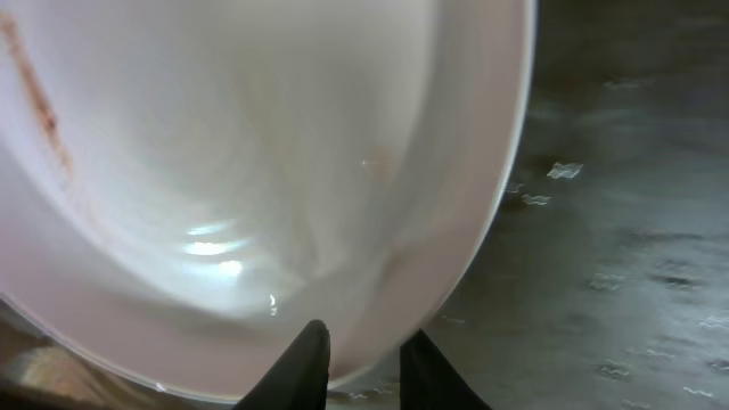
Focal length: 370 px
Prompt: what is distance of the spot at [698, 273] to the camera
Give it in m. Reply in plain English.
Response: In this image, the depth of the spot at [698, 273] is roughly 0.085 m.

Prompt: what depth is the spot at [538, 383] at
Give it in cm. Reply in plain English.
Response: The distance between the lens and the spot at [538, 383] is 10.8 cm.

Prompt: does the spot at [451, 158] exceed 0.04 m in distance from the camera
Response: yes

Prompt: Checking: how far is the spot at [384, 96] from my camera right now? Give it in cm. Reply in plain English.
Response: The spot at [384, 96] is at a depth of 8.7 cm.

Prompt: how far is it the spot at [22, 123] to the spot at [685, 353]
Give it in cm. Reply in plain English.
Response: Between the spot at [22, 123] and the spot at [685, 353], the distance is 21.2 cm.

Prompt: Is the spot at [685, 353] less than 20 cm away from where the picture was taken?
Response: yes

